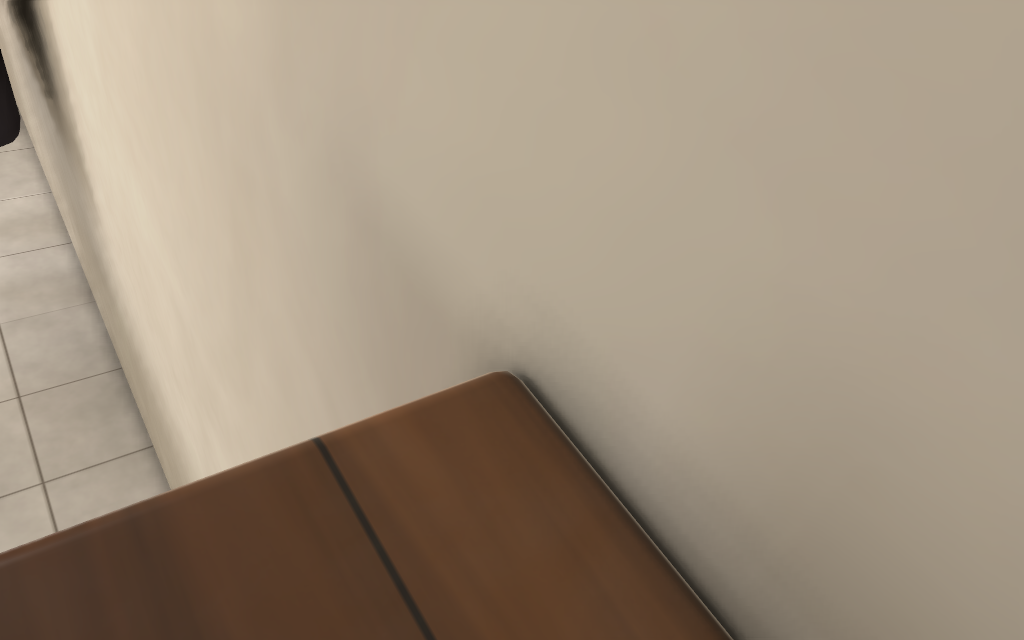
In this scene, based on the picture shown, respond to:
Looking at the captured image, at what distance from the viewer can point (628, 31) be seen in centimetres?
19.2

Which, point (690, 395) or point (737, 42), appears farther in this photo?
point (690, 395)

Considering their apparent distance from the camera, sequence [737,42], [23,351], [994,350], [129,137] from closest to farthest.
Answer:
[994,350] → [737,42] → [129,137] → [23,351]

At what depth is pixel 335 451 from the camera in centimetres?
24.1

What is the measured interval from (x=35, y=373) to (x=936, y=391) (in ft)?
7.718

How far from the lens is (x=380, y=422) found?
0.253 meters

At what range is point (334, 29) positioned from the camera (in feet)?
1.111

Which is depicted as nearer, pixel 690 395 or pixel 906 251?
pixel 906 251

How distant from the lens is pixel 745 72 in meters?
0.167

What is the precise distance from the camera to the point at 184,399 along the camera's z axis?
3.790 feet

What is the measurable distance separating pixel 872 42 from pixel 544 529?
0.158 meters

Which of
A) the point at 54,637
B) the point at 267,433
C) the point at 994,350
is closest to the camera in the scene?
the point at 994,350

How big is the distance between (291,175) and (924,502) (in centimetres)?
37.6

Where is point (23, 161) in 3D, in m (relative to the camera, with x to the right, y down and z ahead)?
(-1.734, -0.563, 2.709)

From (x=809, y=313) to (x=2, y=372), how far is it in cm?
236.1

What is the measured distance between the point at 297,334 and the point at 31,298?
2.140 m

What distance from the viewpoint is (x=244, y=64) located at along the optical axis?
459 millimetres

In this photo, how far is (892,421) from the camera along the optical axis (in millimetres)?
161

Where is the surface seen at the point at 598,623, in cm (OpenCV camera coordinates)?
(2.4, 8.5, 21.4)

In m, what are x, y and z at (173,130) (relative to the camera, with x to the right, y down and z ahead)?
(-0.302, -0.169, 0.682)

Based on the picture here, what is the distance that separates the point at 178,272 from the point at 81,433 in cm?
133.7

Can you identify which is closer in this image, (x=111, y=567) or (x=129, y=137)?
(x=111, y=567)

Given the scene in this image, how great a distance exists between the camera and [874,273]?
0.508 feet
